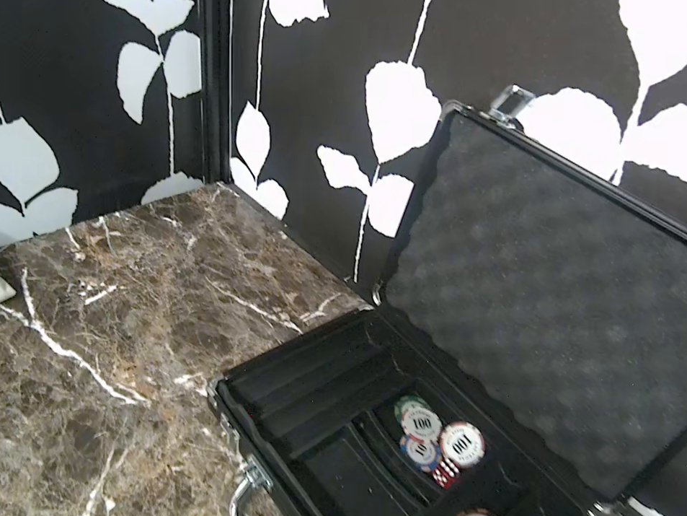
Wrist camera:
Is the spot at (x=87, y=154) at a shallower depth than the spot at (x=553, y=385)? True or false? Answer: False.
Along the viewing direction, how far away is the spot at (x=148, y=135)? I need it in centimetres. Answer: Approx. 68.5 centimeters.
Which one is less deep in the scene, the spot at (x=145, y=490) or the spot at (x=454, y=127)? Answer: The spot at (x=145, y=490).
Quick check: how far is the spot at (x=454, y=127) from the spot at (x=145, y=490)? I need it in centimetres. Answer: Approx. 38.9 centimeters.
